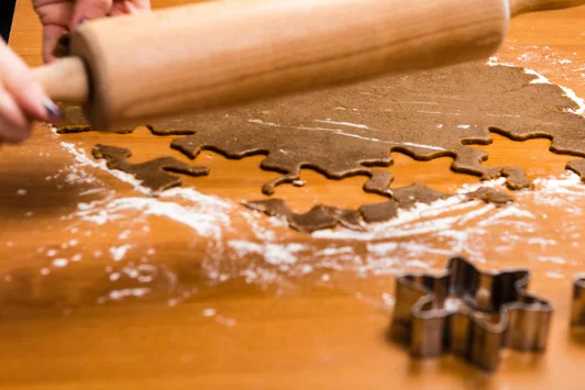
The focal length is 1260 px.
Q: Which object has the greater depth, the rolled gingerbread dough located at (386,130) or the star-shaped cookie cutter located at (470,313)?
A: The rolled gingerbread dough
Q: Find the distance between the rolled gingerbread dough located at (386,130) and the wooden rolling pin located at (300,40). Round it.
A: Around 17 centimeters
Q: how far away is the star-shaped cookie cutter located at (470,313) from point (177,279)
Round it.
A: Around 18 centimeters
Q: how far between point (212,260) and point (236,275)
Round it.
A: Around 2 centimeters
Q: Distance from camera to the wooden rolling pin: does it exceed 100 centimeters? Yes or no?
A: No
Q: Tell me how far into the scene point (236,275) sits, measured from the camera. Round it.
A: Around 77 centimeters
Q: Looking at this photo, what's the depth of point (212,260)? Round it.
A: Around 78 centimeters
